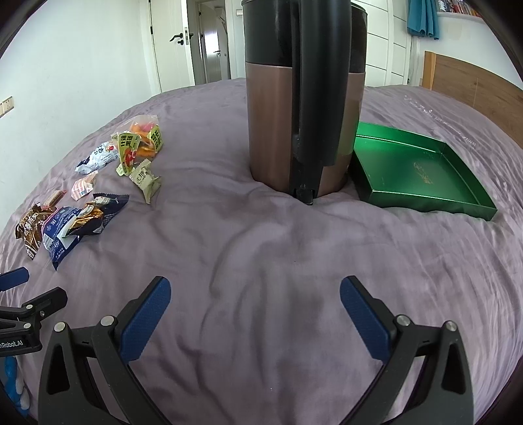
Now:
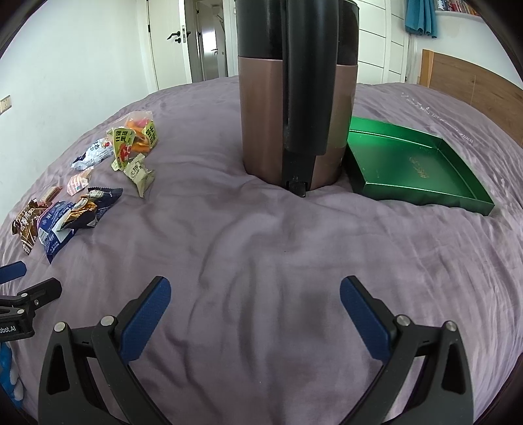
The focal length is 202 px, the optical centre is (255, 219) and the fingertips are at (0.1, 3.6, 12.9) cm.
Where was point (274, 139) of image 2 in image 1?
[282, 147]
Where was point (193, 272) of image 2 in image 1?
[204, 282]
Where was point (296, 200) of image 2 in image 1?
[305, 209]
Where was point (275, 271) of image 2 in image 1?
[286, 282]
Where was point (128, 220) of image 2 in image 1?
[136, 228]
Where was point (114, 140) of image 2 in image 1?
[119, 144]
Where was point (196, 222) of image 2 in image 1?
[205, 231]
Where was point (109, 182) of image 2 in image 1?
[115, 188]
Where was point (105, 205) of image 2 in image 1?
[111, 212]
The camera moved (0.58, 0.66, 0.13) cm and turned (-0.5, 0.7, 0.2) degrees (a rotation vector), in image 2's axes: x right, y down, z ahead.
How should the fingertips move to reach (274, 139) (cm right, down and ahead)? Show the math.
In image 1: (282, 147)
Lens distortion: small
Corrected for the turn = (282, 147) rotated by (0.5, -0.7, -0.2) degrees = (279, 145)
Disparity in y = 145 - 139 = 6 px, too small to triangulate
Estimated depth ≈ 19.5 cm
Right of the camera ≈ 1.9 cm
Down from the camera ≈ -8.2 cm
From the fingertips = (right, down, depth) - fingertips = (1.9, -8.2, 19.5) - (0.1, 3.6, 12.9) = (1.8, -11.8, 6.6) cm
Would the fingertips close on that exact spot? no
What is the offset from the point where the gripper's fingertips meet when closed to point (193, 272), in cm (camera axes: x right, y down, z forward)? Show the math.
In image 1: (204, 282)
Lens distortion: small
Corrected for the turn = (204, 282) rotated by (0.5, -0.7, -0.2) degrees = (202, 280)
Disparity in x = 202 - 193 = 9 px, too small to triangulate
Estimated depth ≈ 13.8 cm
Right of the camera ≈ -4.5 cm
Down from the camera ≈ 3.8 cm
From the fingertips = (right, down, depth) - fingertips = (-4.5, 3.8, 13.8) - (0.1, 3.6, 12.9) = (-4.6, 0.2, 0.9) cm
Would the fingertips close on that exact spot? maybe
